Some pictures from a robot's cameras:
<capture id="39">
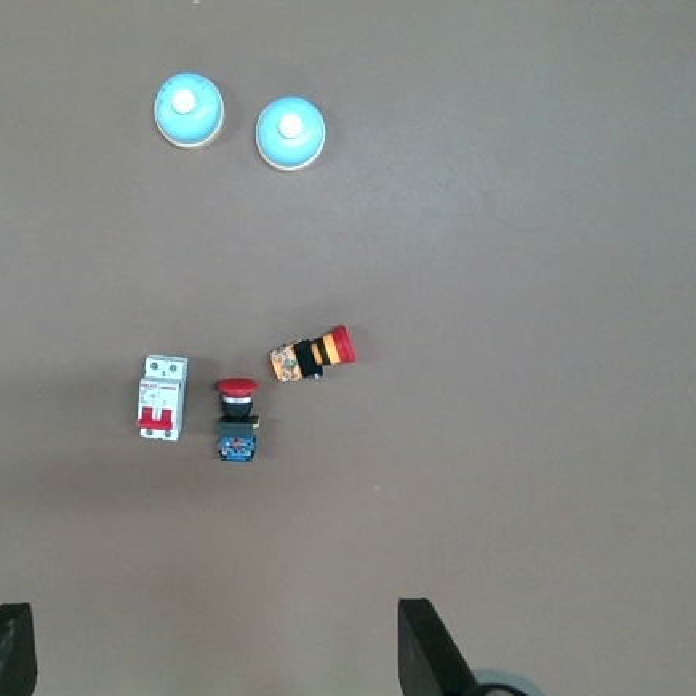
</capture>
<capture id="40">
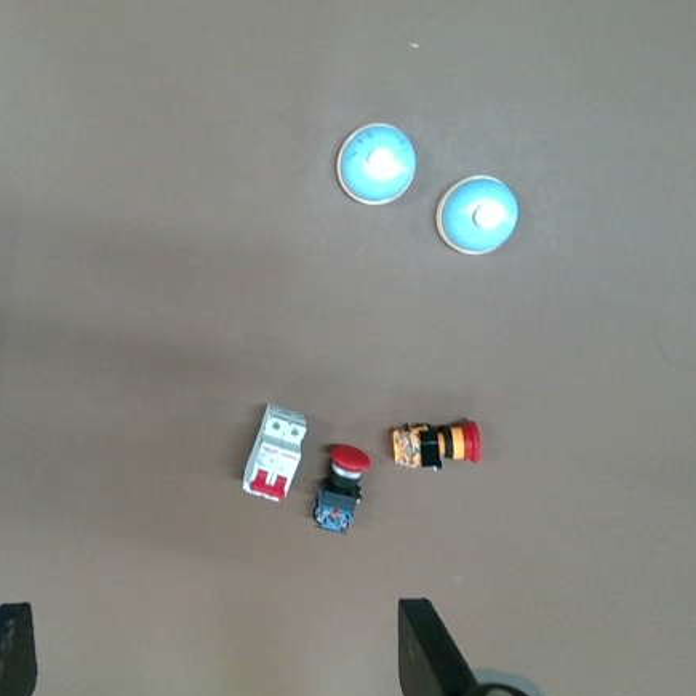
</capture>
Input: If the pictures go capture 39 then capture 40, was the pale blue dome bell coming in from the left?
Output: yes
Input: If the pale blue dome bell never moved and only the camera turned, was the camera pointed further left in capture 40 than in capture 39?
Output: yes
